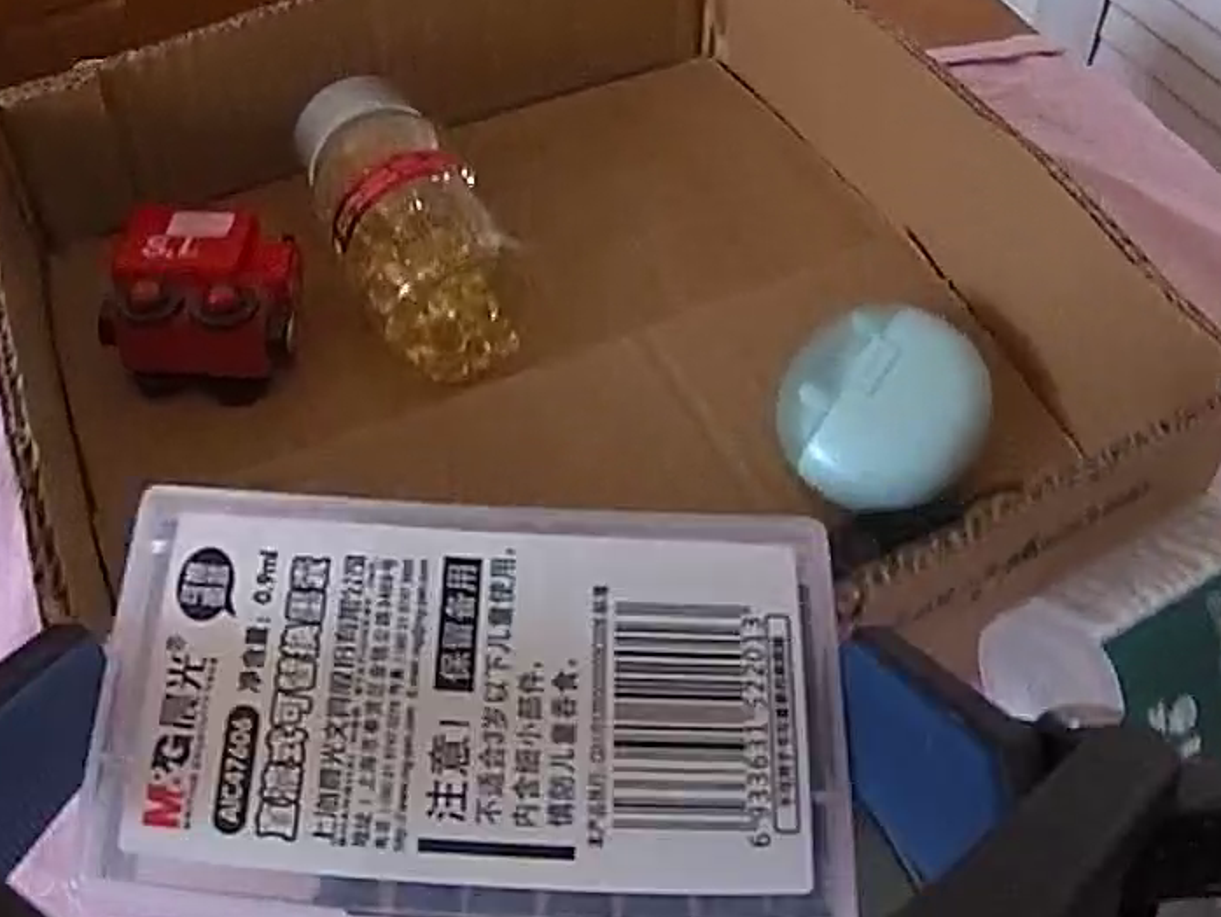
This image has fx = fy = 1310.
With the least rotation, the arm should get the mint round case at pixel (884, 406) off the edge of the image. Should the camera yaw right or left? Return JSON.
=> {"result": "left"}
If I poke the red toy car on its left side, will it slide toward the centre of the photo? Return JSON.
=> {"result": "yes"}
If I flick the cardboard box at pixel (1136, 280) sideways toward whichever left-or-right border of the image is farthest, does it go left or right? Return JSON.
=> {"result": "left"}
